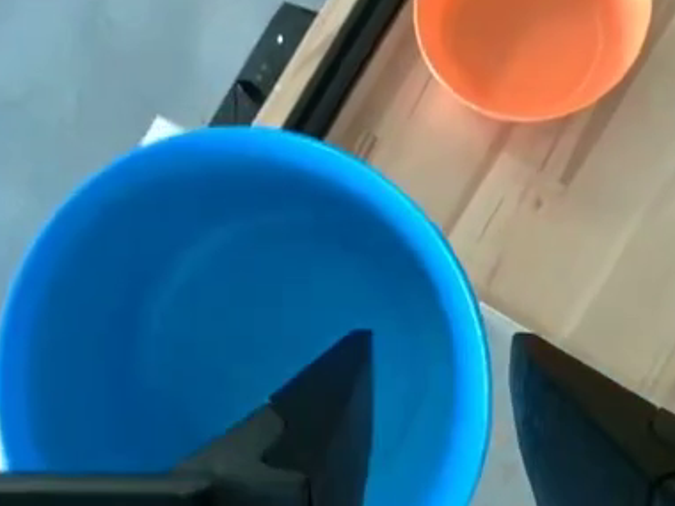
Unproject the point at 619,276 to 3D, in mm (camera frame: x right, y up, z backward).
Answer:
(158, -13, -308)

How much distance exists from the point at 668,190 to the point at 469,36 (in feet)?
0.476

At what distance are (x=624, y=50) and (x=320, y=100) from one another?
170 mm

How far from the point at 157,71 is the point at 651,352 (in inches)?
45.08

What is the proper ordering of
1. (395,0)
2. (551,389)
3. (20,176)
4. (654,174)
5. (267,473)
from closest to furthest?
1. (267,473)
2. (551,389)
3. (654,174)
4. (395,0)
5. (20,176)

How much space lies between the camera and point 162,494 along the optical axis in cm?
3.5

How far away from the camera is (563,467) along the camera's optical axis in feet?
0.254

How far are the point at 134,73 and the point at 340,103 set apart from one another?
1.012 m

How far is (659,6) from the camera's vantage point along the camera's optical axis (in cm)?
31.1

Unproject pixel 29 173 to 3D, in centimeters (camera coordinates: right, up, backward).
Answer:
(-64.2, 16.8, -128.1)

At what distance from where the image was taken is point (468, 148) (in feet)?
1.099

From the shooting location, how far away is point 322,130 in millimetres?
350

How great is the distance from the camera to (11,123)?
51.02 inches

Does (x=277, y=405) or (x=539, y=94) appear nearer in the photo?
(x=277, y=405)

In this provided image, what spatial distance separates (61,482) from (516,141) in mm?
326

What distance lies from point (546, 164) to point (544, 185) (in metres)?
0.013

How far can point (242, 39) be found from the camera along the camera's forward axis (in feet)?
3.830

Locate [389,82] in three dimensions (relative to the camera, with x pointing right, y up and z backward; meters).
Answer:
(0.032, 0.103, -0.349)

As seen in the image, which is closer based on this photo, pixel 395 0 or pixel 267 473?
pixel 267 473

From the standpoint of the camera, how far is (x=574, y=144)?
319 mm

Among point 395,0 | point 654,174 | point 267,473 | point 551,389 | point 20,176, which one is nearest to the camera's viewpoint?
point 267,473

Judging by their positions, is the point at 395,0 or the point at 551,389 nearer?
the point at 551,389

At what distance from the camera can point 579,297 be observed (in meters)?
0.313
